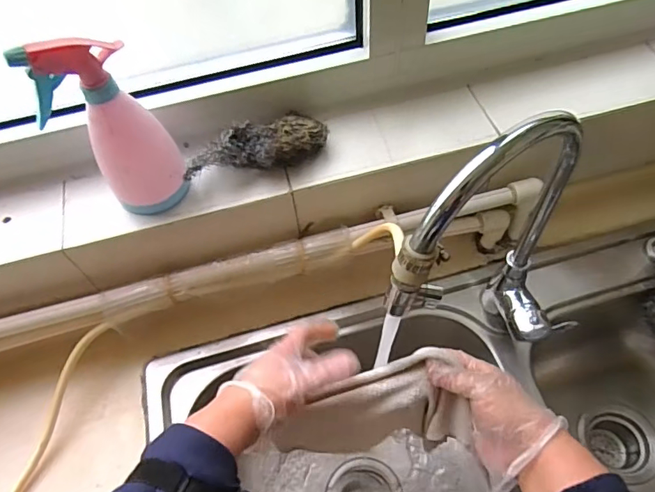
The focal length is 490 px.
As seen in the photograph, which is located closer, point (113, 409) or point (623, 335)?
point (113, 409)

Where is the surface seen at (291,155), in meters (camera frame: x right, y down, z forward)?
(-0.040, -0.099, 0.535)

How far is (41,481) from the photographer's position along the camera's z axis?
0.557 metres

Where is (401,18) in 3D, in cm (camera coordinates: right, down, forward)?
(8.1, -24.9, 54.1)

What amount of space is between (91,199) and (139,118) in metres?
0.143

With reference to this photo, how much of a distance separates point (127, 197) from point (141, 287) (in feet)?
0.349

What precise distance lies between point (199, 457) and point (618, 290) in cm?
57.5

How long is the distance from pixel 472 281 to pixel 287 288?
25.6 centimetres

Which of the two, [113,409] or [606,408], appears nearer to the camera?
[113,409]

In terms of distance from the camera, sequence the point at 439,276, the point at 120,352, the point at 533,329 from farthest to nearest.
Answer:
1. the point at 439,276
2. the point at 120,352
3. the point at 533,329

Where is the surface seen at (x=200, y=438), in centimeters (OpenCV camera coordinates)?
(-9.5, 14.4, 36.8)

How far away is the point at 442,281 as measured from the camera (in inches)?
26.84

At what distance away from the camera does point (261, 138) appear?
53.5 cm

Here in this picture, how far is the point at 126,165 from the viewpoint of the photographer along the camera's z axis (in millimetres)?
488

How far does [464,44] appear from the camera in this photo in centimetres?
59.1

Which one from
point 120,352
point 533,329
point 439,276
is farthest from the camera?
point 439,276

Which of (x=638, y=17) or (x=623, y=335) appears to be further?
(x=623, y=335)

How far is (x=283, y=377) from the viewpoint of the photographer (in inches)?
16.84

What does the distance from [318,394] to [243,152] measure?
0.879ft

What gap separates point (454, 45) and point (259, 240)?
340mm

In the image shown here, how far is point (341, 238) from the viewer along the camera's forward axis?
0.586 meters

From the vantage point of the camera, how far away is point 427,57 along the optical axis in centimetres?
58.2

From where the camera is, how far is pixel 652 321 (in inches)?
25.12
